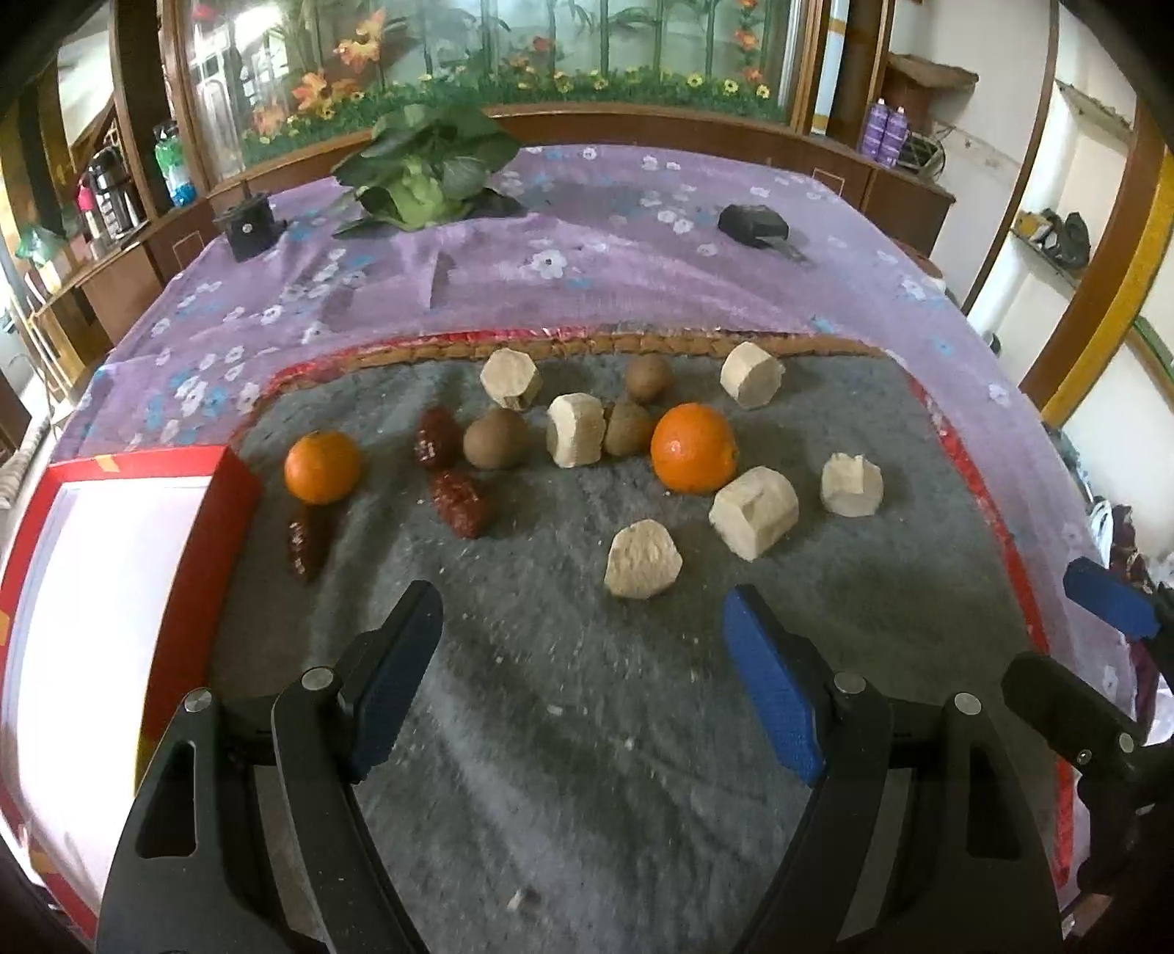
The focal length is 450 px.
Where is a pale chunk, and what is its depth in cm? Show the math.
Location: (644, 560)
Edge pixels: (604, 579), (675, 543)
Apparent size = √((675 − 604)² + (579 − 543)²) = 80 px
Physical size ≈ 2.6 cm
Distance from the camera = focal length × physical size ÷ apparent size = 450 × 2.6 ÷ 80 = 14.6 cm
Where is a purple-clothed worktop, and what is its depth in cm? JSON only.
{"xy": [588, 243], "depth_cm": 28.1}
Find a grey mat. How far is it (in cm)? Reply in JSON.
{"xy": [558, 661], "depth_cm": 13.8}
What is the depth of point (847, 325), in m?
0.26
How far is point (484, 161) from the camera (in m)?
0.27
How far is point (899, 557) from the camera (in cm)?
15.9
